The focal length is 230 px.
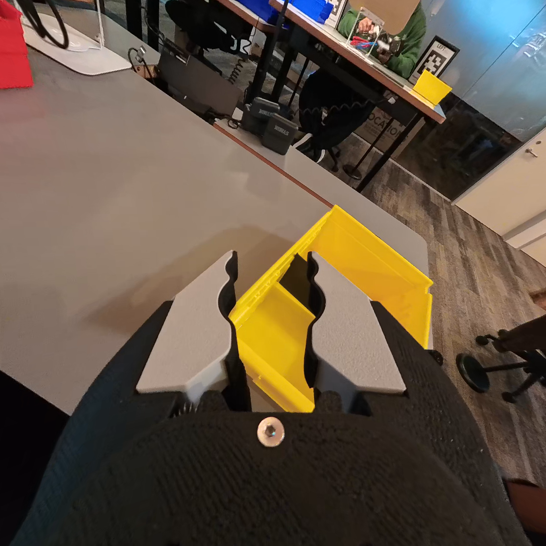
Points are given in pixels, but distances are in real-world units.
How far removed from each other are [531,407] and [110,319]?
2.526 meters

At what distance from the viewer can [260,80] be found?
153.7 cm

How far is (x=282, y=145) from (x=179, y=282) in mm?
491

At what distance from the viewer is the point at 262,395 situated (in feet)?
0.921

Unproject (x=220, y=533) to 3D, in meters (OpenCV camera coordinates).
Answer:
(-0.009, 0.043, 0.038)

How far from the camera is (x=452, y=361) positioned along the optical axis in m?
1.528

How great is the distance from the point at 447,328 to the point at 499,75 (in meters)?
3.011

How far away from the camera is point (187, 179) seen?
0.443m

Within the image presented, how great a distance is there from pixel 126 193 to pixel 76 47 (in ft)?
1.531

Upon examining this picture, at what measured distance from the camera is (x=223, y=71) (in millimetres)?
2733

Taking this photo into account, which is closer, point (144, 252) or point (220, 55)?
point (144, 252)

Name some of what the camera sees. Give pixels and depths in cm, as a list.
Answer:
- yellow bin (369, 266): 42.3 cm

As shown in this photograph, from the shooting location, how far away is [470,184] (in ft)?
10.845

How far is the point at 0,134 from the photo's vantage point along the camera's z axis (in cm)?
33.8

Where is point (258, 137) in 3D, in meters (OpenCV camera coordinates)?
(-0.042, -0.384, 0.649)

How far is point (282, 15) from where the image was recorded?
1253 millimetres

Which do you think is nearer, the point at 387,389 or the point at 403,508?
the point at 403,508

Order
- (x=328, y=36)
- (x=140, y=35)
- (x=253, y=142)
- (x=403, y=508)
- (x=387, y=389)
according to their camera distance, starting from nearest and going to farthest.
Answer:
(x=403, y=508), (x=387, y=389), (x=253, y=142), (x=328, y=36), (x=140, y=35)
